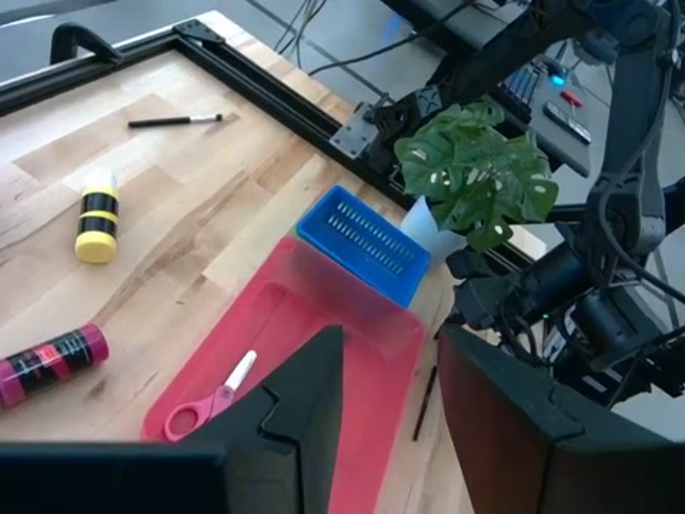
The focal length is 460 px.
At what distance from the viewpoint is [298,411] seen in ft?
0.21

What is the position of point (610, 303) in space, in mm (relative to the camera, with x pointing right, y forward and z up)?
(266, 451, -46)

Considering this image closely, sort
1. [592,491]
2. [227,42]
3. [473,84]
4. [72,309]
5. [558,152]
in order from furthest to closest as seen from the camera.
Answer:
[558,152]
[227,42]
[473,84]
[72,309]
[592,491]

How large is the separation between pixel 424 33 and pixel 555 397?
1116mm

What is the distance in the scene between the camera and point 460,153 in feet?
1.75

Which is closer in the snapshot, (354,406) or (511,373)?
(511,373)

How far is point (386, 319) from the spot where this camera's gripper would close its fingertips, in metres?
0.42

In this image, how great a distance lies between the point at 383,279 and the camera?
0.60m

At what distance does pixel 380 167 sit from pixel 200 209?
29.6 centimetres

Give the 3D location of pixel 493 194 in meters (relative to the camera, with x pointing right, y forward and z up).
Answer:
(0.171, 0.522, 0.070)

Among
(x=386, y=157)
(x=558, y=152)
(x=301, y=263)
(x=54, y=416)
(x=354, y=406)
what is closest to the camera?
(x=54, y=416)

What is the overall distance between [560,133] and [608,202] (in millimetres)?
755

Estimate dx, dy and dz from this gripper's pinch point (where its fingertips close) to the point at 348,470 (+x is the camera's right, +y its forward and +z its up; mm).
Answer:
(-6, 325, -182)

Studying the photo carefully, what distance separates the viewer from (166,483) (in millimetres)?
35

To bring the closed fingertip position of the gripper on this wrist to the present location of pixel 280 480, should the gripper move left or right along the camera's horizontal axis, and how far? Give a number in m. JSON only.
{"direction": "left", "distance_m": 0.019}

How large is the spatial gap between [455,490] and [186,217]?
41.8 centimetres

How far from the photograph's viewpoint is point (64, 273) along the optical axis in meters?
0.43

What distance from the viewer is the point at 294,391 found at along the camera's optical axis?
7.1 centimetres

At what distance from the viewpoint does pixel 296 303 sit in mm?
526

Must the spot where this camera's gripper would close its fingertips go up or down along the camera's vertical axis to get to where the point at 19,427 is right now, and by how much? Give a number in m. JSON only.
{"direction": "down", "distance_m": 0.106}

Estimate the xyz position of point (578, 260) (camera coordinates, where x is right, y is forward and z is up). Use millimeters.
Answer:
(245, 471, -4)

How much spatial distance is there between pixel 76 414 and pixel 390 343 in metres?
0.32

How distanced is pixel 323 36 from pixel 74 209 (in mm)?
2713

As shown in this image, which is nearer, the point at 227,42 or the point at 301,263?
the point at 301,263

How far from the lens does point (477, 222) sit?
0.54 m

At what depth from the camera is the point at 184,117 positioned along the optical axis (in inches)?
24.73
